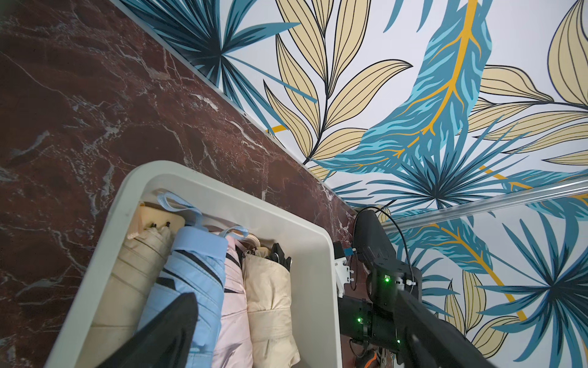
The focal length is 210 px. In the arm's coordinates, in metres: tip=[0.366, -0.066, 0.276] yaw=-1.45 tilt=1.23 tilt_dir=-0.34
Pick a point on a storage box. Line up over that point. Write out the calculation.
Storage box: pixel (229, 207)
Where the gripper would land: (117, 309)
Gap right in the picture ~ 0.044 m
Gap up in the picture ~ 0.098 m
Picture right, in the arm's axes = (cos(yaw), sin(yaw)) = (cos(-1.45), sin(-1.45)) = (0.121, -0.993)
Picture up, in the arm's axes = (-sin(yaw), cos(yaw)) = (0.993, 0.121)
Move = gap right * picture right + gap up * picture up = 0.044 * (0.121, -0.993) + 0.098 * (0.993, 0.121) = (0.103, -0.032) m
Goal = tip + move = (0.366, -0.066) + (0.103, -0.032) = (0.469, -0.098) m
Length of the move = sqrt(0.103**2 + (-0.032)**2) = 0.108 m
Already lined up (within 0.02 m)? 0.108 >= 0.02, so no
